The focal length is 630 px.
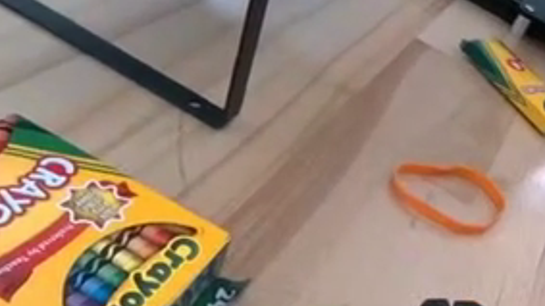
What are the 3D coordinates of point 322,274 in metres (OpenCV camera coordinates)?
(0.022, 0.053, 0.268)

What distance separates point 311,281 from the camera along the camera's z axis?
10.36 inches

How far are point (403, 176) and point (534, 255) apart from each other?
8.2 cm

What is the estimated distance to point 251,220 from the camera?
0.284 meters

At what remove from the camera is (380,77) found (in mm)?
406

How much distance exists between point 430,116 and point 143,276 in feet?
0.755

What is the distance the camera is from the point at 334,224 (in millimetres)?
293

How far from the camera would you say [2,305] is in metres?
0.197

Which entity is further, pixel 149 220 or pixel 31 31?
pixel 31 31

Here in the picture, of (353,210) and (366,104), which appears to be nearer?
(353,210)

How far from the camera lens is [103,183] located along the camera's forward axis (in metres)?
0.243

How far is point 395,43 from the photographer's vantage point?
17.63 inches

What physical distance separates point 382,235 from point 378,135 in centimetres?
8.0

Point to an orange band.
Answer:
(447, 195)

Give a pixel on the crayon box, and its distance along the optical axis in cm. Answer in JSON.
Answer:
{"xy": [29, 266], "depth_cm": 21.0}

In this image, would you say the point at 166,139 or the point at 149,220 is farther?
the point at 166,139

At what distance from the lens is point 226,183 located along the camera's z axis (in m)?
0.298

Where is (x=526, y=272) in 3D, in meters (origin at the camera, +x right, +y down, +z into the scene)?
(0.129, 0.060, 0.297)

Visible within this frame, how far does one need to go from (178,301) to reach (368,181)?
0.458ft
